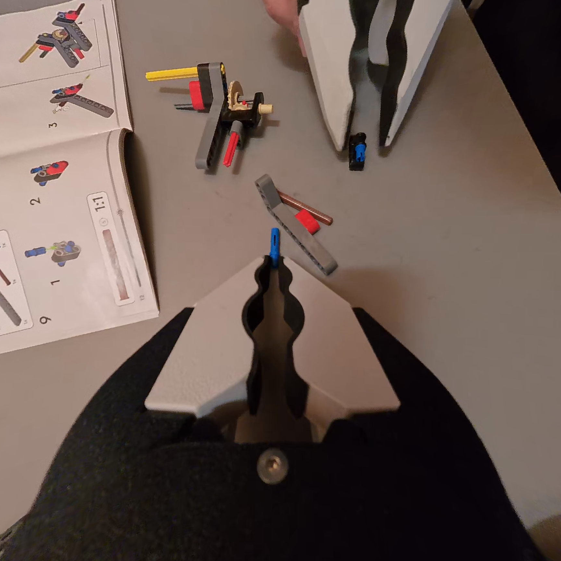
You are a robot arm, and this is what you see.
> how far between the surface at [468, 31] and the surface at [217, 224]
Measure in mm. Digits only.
235
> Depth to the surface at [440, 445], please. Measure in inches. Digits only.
2.2
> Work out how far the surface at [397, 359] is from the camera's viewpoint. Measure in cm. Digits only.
7.7
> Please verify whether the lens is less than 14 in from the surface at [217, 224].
yes
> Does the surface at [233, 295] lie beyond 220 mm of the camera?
no
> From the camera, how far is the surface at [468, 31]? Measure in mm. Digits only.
200
